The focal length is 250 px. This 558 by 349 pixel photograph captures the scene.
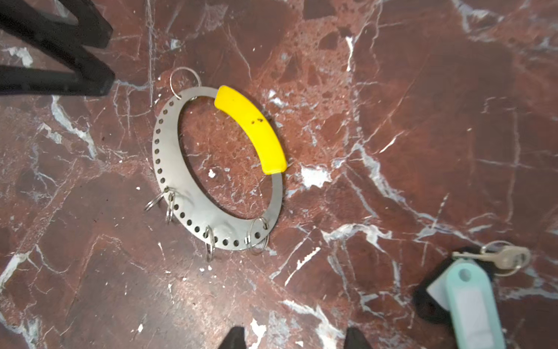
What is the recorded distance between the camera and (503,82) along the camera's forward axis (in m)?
0.156

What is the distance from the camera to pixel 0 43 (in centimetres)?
30.8

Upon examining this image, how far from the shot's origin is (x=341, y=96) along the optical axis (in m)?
0.182

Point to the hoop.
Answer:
(164,152)

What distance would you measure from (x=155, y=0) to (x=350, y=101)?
21.5cm

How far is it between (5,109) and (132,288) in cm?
23.9

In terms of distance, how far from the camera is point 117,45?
257mm

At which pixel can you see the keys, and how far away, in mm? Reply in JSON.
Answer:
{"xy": [474, 314], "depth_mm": 121}

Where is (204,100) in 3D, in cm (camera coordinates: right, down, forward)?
(-6.1, -5.6, 21.4)

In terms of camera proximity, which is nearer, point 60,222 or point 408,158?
point 408,158

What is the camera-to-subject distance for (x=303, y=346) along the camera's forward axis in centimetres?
14.5

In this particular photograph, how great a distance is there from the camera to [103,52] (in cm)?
26.0

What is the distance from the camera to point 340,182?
0.545ft

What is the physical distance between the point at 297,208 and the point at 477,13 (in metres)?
0.174

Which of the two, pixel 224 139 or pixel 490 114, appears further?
pixel 224 139

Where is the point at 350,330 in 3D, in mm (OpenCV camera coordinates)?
(25, 51, 83)

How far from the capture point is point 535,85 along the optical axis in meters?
0.150

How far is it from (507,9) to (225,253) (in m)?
0.244

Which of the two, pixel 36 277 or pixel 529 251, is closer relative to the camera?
pixel 529 251
